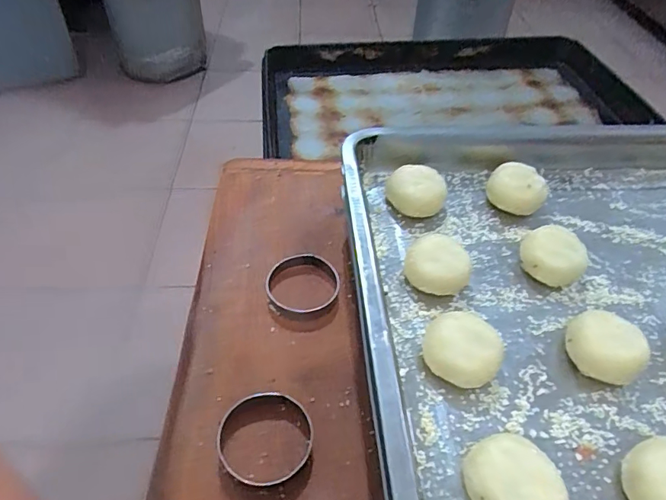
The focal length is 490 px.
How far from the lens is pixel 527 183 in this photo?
17.51 inches

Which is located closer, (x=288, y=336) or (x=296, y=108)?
(x=288, y=336)

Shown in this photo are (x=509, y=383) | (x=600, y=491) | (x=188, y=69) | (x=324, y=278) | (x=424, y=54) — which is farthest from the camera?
(x=188, y=69)

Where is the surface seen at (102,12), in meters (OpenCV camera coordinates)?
(-0.975, -1.004, 2.055)

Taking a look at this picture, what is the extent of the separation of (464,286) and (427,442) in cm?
12.9

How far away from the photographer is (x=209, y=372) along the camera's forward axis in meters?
0.394

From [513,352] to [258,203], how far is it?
0.316 metres

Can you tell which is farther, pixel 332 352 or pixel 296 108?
pixel 296 108

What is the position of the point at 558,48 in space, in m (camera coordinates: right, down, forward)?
(0.456, -0.407, 0.981)

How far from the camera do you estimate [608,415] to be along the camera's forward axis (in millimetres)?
328

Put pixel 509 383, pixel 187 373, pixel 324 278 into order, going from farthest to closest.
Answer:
1. pixel 324 278
2. pixel 187 373
3. pixel 509 383

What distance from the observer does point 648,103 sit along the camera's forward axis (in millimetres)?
1014

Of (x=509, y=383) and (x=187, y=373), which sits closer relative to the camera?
(x=509, y=383)

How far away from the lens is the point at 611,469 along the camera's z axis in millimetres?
304

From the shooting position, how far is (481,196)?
473 mm

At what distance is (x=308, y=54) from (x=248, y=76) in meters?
1.188

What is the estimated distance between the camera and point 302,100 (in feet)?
2.827

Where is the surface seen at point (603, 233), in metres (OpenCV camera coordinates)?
(0.252, -0.015, 0.452)

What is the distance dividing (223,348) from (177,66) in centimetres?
216.6

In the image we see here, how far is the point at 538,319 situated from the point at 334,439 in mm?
183

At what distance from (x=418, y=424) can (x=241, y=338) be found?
0.577ft

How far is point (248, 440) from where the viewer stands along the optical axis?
358 millimetres

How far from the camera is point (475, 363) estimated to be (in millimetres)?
322
